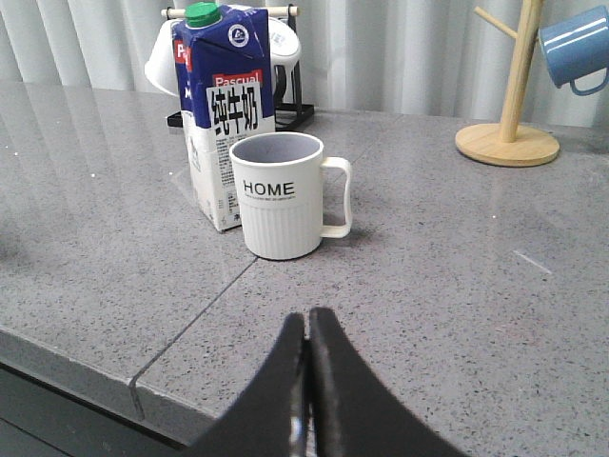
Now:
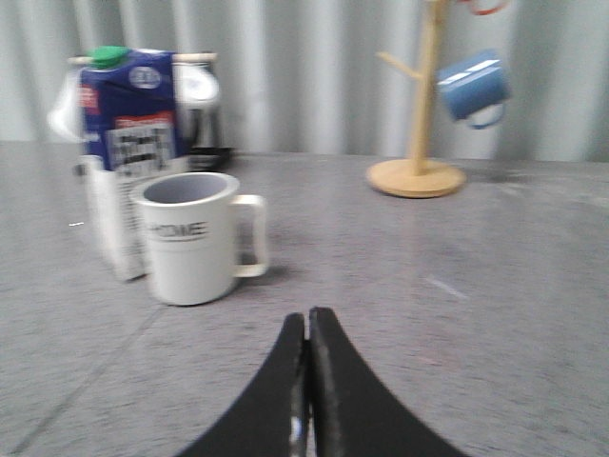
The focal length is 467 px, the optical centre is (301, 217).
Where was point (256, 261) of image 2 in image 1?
[340, 222]
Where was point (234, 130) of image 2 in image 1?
[315, 87]
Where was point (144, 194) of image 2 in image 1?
[238, 152]
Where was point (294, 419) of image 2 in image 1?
on the gripper
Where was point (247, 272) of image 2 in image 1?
[332, 233]
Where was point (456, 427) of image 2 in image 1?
[543, 403]
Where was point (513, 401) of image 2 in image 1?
[604, 384]
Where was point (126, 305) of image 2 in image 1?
[220, 254]
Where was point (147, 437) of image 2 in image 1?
[246, 377]
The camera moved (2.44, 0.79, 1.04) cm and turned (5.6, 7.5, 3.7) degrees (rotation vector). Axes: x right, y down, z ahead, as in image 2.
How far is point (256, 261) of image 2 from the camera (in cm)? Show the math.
Match in image 1: (340, 222)
Lens distortion: small
Without the rotation = (340, 222) rotated by (-5.6, -7.5, -3.7) degrees = (281, 267)
Shift in x = 281 - 256 = 25 px
Pixels from centre = 281 - 301 = -20 px
Depth = (focal length * move right - pixels from centre * move ahead) / shift = (467 * 2.44 - (-20) * 1.04) / 25 = (1139.48 - (-20.8)) / 25 = 1160.28 / 25 = 46.4 cm
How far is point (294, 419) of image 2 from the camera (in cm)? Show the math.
Match in image 1: it moves with the camera, so can't triangulate
Depth by eye ≈ 7.0 cm
